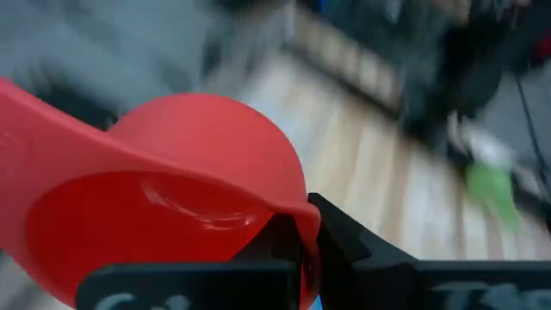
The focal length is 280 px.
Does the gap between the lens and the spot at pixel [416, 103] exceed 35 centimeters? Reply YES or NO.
YES.
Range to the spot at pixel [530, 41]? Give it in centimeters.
47 centimeters.
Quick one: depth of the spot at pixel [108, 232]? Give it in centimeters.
11 centimeters.
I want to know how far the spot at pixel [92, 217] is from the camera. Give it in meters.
0.11 meters.
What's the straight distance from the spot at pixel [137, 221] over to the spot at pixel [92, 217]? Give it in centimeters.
2 centimeters.
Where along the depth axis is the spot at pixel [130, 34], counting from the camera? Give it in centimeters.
131 centimeters.
